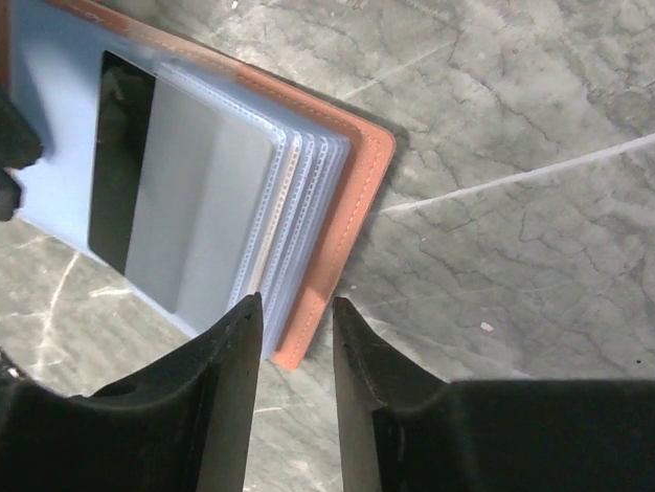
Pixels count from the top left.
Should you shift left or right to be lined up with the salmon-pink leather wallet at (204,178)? Left
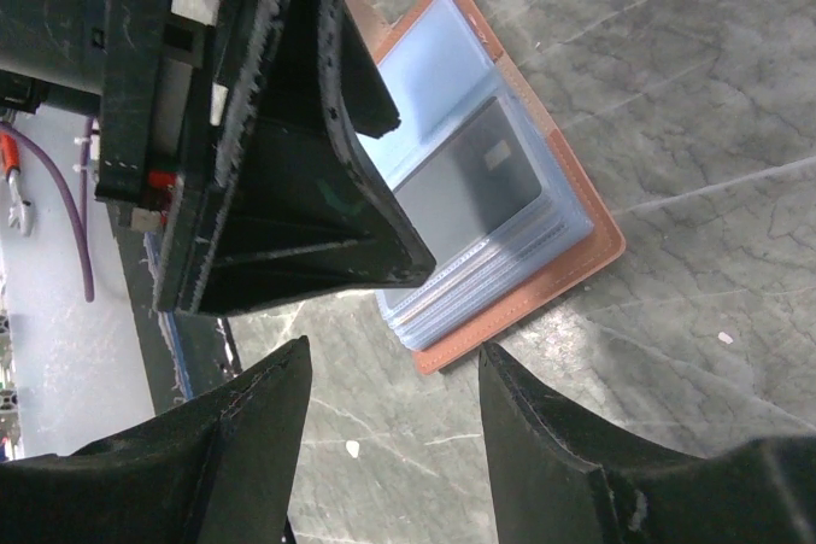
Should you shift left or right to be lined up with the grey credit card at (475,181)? Right
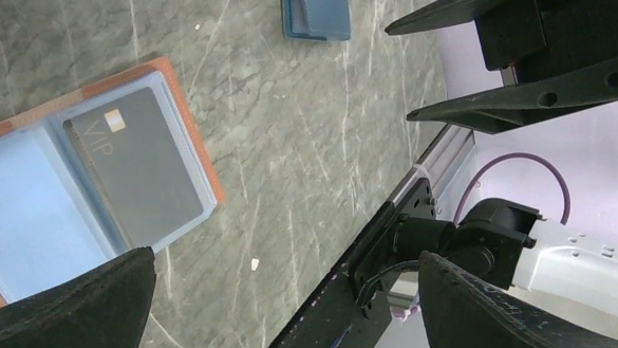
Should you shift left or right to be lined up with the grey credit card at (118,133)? Left
